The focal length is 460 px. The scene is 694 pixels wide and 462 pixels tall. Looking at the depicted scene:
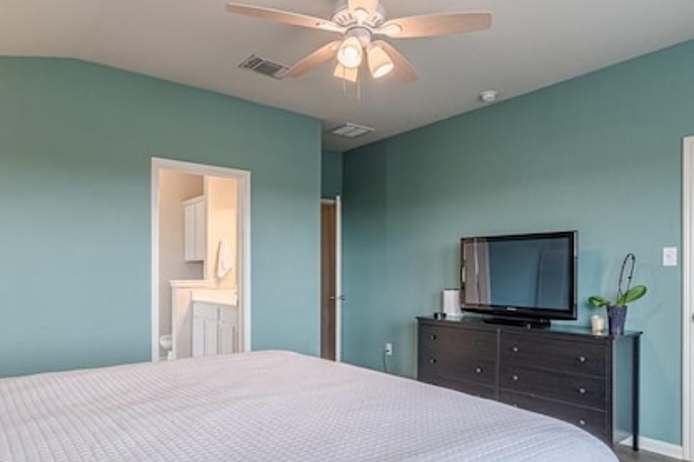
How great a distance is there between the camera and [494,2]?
8.23 feet

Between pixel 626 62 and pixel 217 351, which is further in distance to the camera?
pixel 217 351

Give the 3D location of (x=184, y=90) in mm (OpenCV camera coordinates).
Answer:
(-1276, -1082, 3770)

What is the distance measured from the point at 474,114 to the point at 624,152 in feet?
4.57

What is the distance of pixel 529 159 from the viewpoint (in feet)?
12.5

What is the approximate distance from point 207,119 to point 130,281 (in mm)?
1436

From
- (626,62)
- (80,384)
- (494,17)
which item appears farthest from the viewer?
(626,62)

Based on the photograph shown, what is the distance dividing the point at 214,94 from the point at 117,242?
4.72ft

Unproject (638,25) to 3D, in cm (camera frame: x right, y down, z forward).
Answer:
(171, -119, 276)

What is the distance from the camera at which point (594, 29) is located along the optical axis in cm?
279

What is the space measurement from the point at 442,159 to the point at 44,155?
3.27m

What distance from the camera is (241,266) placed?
392 centimetres

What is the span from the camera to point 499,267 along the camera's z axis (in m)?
3.66

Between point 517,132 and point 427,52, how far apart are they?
1273 millimetres

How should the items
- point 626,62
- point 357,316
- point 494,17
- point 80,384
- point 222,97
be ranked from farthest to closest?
1. point 357,316
2. point 222,97
3. point 626,62
4. point 494,17
5. point 80,384

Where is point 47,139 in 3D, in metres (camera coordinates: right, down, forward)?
(-2.00, -0.59, 3.19)

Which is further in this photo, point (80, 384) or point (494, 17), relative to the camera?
point (494, 17)

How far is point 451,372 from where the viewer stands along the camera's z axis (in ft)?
12.0

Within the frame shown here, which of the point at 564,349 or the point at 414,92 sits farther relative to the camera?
the point at 414,92

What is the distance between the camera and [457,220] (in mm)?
4330

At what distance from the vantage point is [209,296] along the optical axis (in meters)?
4.71

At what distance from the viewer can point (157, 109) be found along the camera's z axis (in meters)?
3.63

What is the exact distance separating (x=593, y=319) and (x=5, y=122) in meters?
4.07
